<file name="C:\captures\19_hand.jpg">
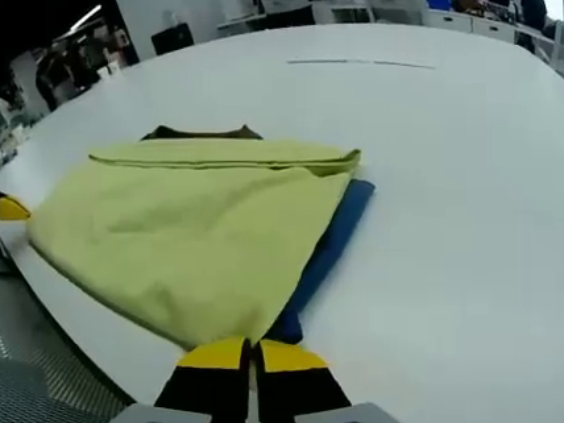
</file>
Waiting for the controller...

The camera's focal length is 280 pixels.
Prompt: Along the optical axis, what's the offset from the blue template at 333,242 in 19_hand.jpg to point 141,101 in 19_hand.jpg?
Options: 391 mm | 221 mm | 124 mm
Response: 391 mm

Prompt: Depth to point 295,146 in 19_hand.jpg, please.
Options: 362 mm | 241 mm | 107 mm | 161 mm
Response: 241 mm

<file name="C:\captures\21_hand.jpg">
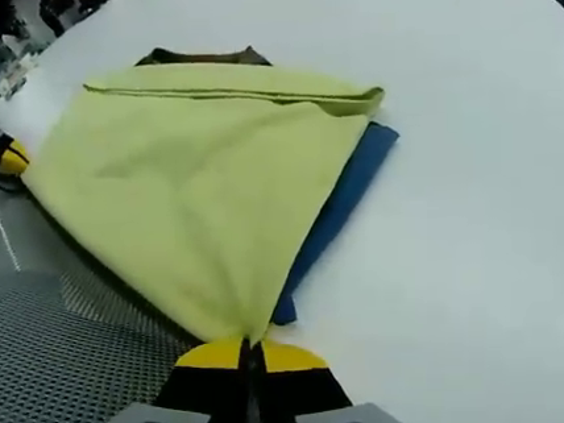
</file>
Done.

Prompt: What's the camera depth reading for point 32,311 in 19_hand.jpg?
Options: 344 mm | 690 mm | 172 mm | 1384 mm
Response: 172 mm

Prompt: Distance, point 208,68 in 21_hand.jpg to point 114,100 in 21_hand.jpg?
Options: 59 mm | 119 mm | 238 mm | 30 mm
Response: 119 mm

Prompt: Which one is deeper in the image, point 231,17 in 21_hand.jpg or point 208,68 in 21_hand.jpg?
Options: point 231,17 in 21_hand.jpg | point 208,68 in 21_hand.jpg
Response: point 231,17 in 21_hand.jpg

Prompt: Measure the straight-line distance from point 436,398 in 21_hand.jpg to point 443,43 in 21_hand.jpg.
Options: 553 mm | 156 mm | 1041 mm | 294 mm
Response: 294 mm

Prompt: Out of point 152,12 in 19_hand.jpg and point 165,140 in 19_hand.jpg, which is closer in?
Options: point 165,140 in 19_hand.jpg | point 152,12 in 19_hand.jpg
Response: point 165,140 in 19_hand.jpg

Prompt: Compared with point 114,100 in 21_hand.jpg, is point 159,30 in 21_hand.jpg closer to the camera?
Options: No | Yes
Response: No

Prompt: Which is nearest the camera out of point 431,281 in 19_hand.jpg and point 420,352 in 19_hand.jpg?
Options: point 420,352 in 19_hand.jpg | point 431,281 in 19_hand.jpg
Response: point 420,352 in 19_hand.jpg

